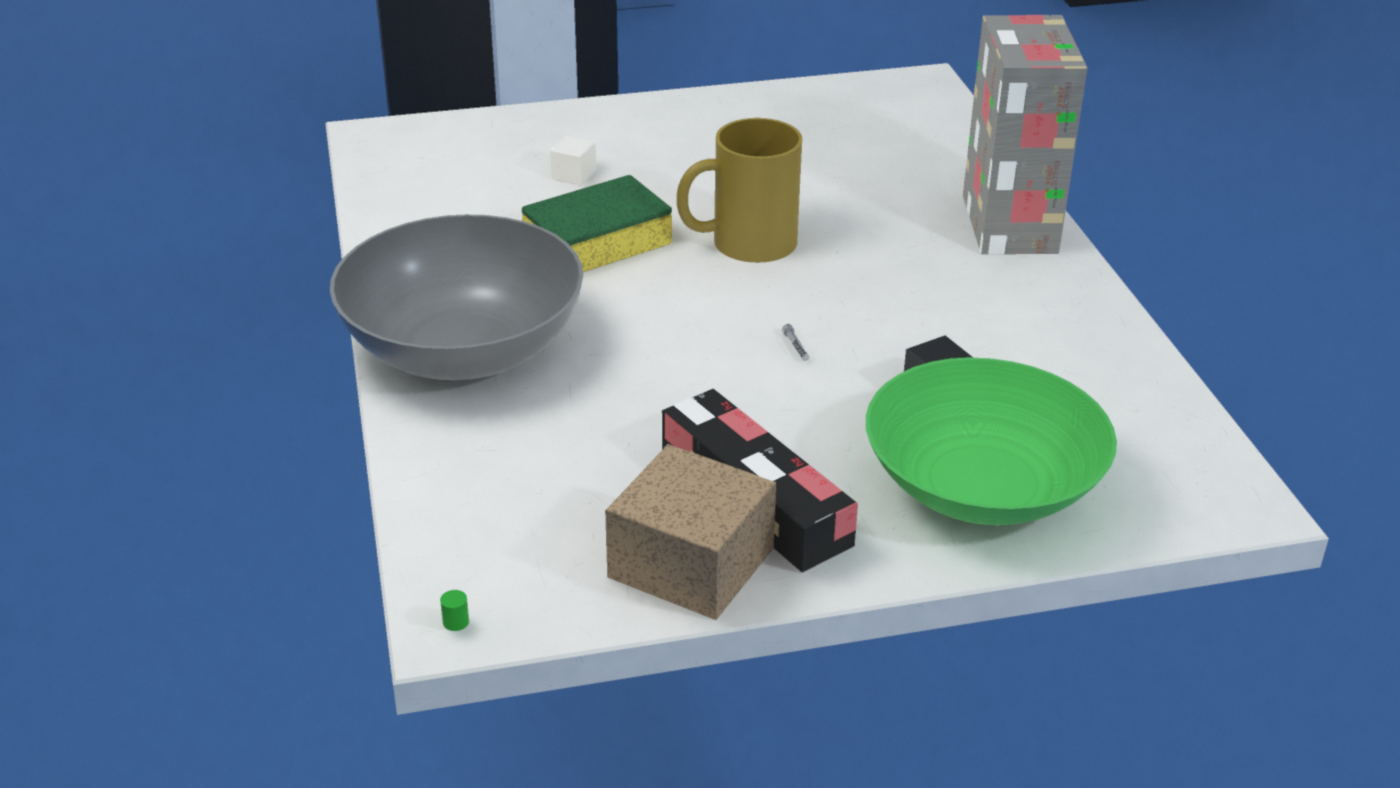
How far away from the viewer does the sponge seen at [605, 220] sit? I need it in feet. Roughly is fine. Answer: The sponge seen at [605, 220] sits about 5 ft away.
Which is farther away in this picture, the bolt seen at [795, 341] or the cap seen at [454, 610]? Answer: Farther: the bolt
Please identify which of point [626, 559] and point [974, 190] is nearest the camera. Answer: It looks like point [626, 559] is nearer.
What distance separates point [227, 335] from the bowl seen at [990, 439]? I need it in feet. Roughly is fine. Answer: Roughly 5 ft.
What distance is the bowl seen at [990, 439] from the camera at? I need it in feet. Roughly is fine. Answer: The camera is 4 ft from the bowl seen at [990, 439].
